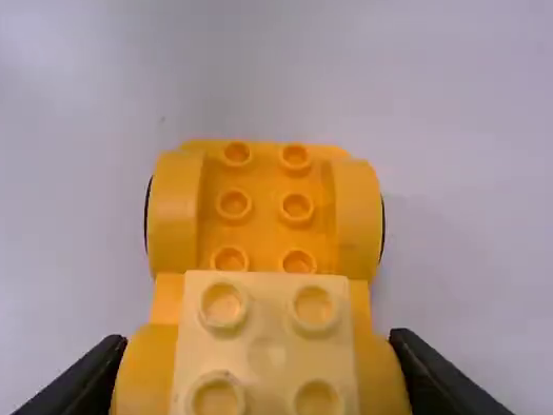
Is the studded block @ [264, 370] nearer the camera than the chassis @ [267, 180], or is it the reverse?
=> The studded block, it seems.
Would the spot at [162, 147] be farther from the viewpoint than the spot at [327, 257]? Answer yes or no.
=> yes
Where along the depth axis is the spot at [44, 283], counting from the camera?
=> That's 125 mm.
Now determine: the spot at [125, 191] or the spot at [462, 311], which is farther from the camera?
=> the spot at [125, 191]
